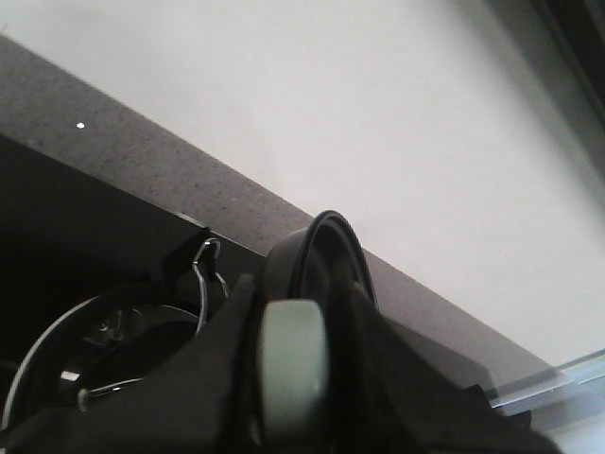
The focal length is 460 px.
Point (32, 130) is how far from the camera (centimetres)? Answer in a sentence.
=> Point (32, 130) appears at a camera distance of 32.9 centimetres.
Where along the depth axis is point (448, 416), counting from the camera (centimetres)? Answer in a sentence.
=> Point (448, 416) is at a depth of 6.4 centimetres.
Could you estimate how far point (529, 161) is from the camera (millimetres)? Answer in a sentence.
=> Along the camera's viewing axis, point (529, 161) is 535 millimetres out.
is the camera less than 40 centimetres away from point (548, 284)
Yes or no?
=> No.
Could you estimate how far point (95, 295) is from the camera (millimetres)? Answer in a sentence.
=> Relative to the camera, point (95, 295) sits at a depth of 295 millimetres.
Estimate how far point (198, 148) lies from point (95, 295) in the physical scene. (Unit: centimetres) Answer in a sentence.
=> A string stretched from point (95, 295) to point (198, 148) would measure 20.5 centimetres.
